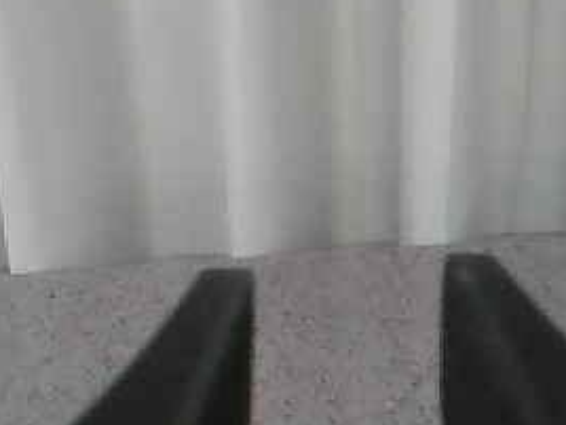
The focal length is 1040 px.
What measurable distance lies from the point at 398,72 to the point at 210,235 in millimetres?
174

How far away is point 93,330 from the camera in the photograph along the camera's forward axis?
66.3 cm

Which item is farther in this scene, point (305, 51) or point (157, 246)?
point (157, 246)

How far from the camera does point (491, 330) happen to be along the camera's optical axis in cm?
10.1

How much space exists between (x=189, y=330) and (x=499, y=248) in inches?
24.80

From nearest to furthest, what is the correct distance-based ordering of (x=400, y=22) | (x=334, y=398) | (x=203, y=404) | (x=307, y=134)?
(x=203, y=404), (x=334, y=398), (x=400, y=22), (x=307, y=134)

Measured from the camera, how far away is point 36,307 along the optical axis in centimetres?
68.5

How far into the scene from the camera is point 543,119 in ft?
2.353

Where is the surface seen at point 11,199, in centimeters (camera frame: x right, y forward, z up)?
(-17.2, 68.2, 0.9)

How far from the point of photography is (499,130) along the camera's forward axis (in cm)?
71.6

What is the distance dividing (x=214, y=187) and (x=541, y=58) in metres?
0.239

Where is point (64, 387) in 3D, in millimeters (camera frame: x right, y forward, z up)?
(-123, 621, -97)

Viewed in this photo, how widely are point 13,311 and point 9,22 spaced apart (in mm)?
183

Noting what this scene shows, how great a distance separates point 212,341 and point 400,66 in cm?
59.1

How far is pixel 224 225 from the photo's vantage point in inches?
28.72

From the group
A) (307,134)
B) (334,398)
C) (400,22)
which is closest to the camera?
(334,398)

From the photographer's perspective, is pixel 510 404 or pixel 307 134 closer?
pixel 510 404

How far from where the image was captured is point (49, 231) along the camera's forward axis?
0.710m

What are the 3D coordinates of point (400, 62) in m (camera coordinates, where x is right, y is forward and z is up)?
(0.076, 0.674, 0.097)

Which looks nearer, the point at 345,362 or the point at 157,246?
the point at 345,362

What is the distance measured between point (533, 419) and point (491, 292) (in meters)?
0.024

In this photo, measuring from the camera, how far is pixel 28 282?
2.322 feet

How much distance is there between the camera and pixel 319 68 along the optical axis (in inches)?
27.19
